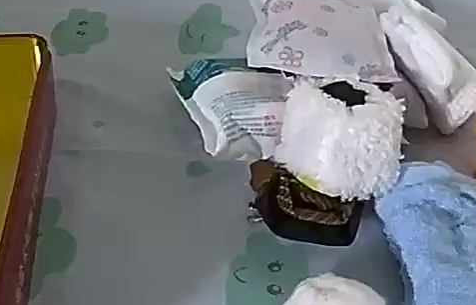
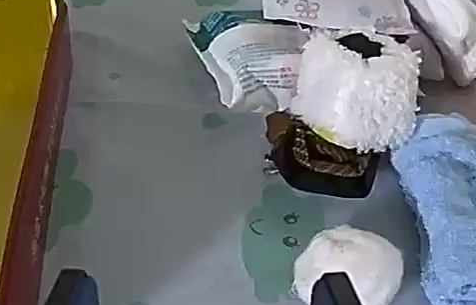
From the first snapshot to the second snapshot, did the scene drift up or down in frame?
up

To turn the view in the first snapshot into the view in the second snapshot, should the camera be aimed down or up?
down

